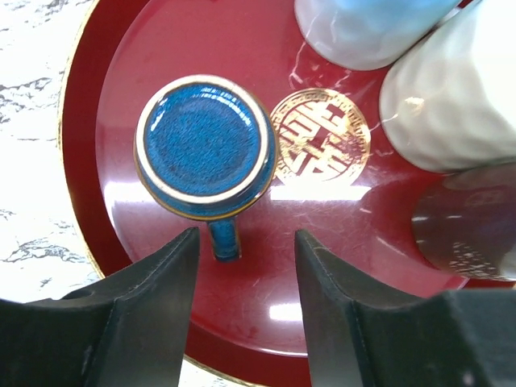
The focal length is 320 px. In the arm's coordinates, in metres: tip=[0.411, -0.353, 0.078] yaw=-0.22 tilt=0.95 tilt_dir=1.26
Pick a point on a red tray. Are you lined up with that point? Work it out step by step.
Red tray: at (369, 248)
Spot straight below the gripper: (240, 232)
Error right in the image ≈ 0.085 m
Error up in the image ≈ -0.012 m
Image right, in the arm's axes = (cos(yaw), sin(yaw)) = (cos(-0.22), sin(-0.22)) = (0.976, -0.218)
Image up, in the arm's axes = (-sin(yaw), cos(yaw)) = (0.218, 0.976)
Move = error right × image right + error up × image up = 0.085 × (0.976, -0.218) + (-0.012) × (0.218, 0.976) = (0.080, -0.030) m
Goal = tip + move = (0.411, -0.353) + (0.080, -0.030) = (0.491, -0.383) m
Distance to move = √(0.080² + (-0.030)²) = 0.085 m
Lined up (within 0.02 m)? 0.085 ≥ 0.02, so no
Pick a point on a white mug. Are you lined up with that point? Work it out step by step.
White mug: at (451, 97)
Spot straight below the gripper: (240, 232)
Error right in the image ≈ 0.096 m
Error up in the image ≈ 0.066 m
Image right, in the arm's axes = (cos(yaw), sin(yaw)) = (cos(-0.22), sin(-0.22)) = (0.976, -0.218)
Image up, in the arm's axes = (-sin(yaw), cos(yaw)) = (0.218, 0.976)
Move = error right × image right + error up × image up = 0.096 × (0.976, -0.218) + 0.066 × (0.218, 0.976) = (0.108, 0.043) m
Goal = tip + move = (0.411, -0.353) + (0.108, 0.043) = (0.519, -0.310) m
Distance to move = √(0.108² + 0.043²) = 0.116 m
Lined up (within 0.02 m)? 0.116 ≥ 0.02, so no
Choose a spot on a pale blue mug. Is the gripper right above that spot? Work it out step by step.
Pale blue mug: at (363, 24)
Spot straight below the gripper: (240, 232)
Error right in the image ≈ 0.062 m
Error up in the image ≈ 0.111 m
Image right, in the arm's axes = (cos(yaw), sin(yaw)) = (cos(-0.22), sin(-0.22)) = (0.976, -0.218)
Image up, in the arm's axes = (-sin(yaw), cos(yaw)) = (0.218, 0.976)
Move = error right × image right + error up × image up = 0.062 × (0.976, -0.218) + 0.111 × (0.218, 0.976) = (0.085, 0.095) m
Goal = tip + move = (0.411, -0.353) + (0.085, 0.095) = (0.496, -0.258) m
Distance to move = √(0.085² + 0.095²) = 0.127 m
Lined up (within 0.02 m)? 0.127 ≥ 0.02, so no
